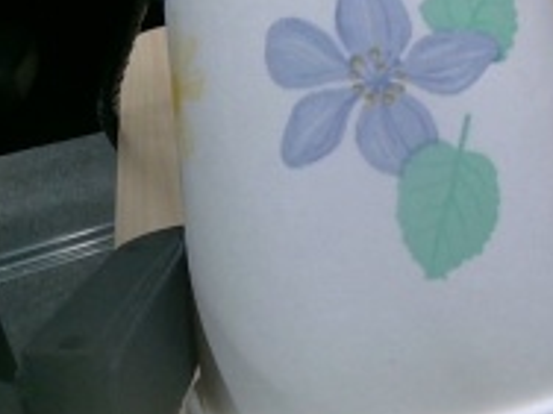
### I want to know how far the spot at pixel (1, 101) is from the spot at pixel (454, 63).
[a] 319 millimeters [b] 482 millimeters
a

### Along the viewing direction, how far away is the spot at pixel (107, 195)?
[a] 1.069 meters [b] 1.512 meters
b

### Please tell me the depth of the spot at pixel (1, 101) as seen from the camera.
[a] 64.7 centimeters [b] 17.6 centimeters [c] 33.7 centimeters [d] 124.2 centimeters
c

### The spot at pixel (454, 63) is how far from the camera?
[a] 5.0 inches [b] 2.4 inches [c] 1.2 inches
b

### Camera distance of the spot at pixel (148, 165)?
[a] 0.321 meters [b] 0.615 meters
a

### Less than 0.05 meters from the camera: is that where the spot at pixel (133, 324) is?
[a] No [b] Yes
a

